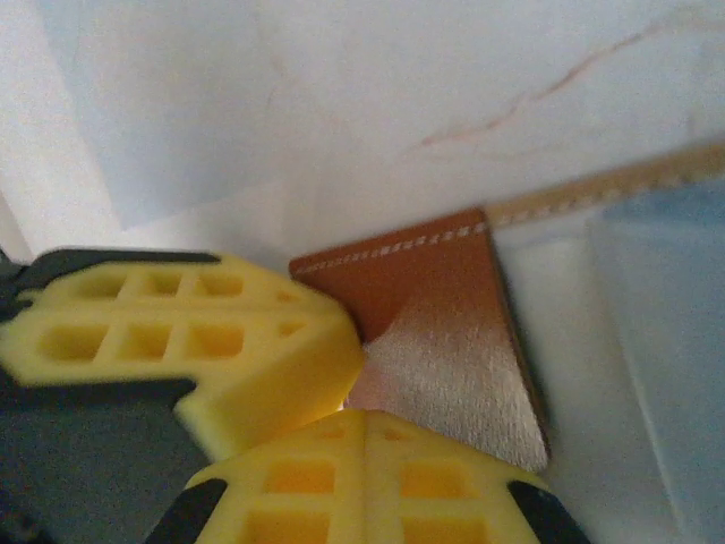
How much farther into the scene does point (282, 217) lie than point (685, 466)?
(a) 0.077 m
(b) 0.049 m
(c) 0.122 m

(b)

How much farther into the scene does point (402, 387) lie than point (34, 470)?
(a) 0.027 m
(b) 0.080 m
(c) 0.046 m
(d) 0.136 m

(a)

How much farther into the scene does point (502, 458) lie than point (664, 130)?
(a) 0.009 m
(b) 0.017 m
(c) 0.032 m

(c)

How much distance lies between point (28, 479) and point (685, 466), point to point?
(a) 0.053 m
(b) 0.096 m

(b)

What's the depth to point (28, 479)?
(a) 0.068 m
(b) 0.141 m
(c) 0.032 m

(a)

